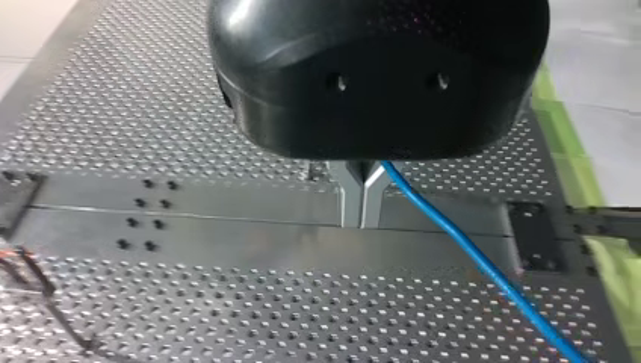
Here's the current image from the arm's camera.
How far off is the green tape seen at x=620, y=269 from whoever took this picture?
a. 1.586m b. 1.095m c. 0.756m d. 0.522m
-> d
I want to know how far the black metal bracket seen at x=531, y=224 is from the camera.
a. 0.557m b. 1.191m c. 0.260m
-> a
